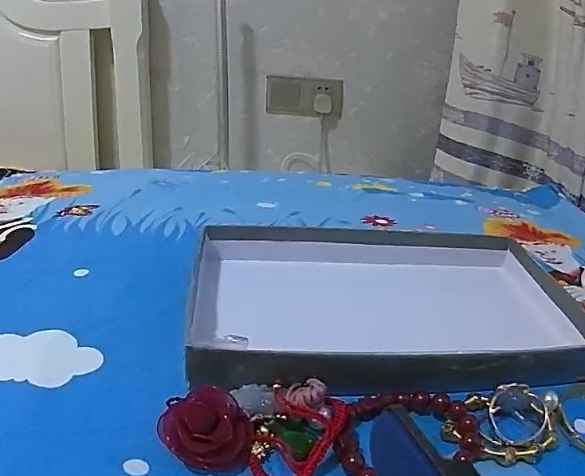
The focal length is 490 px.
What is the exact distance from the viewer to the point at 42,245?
0.423m

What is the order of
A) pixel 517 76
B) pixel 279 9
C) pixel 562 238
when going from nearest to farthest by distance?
1. pixel 562 238
2. pixel 517 76
3. pixel 279 9

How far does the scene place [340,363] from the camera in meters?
0.265

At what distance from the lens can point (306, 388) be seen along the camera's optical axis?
0.803 feet

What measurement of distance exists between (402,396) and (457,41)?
81.4 centimetres

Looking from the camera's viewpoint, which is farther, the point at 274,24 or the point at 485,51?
the point at 274,24

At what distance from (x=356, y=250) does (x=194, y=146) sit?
78.8 centimetres

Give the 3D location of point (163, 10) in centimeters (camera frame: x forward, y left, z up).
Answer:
(100.0, 26.2, 51.7)

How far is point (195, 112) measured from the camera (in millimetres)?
1096

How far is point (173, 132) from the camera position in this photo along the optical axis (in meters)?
1.109

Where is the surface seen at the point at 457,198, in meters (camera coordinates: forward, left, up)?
(0.645, -0.226, 0.055)

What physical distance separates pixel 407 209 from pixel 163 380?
400mm

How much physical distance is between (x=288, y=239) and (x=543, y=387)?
0.780 feet

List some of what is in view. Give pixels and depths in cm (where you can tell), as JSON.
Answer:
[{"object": "red cord knot", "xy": [298, 454]}, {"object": "shallow grey tray", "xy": [394, 364], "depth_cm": 26.9}]

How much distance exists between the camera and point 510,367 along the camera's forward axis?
0.281 metres

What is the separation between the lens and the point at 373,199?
606 millimetres

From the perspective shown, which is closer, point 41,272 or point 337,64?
point 41,272

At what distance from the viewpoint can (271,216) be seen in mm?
530
